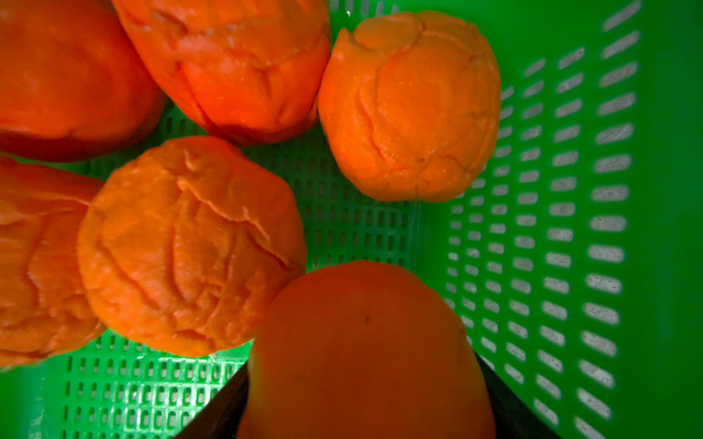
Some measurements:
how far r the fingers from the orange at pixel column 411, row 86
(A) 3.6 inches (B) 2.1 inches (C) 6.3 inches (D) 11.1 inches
A

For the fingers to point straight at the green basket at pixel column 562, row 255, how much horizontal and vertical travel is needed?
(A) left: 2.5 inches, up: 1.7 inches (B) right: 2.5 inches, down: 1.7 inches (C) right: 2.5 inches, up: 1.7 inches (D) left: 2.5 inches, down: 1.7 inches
C

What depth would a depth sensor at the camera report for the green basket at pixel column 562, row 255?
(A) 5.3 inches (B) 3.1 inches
B

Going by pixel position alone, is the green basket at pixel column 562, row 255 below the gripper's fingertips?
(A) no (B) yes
A

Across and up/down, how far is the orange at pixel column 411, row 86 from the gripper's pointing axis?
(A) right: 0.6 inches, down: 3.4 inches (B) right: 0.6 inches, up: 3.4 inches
B

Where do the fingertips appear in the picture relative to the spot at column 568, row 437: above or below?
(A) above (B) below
A

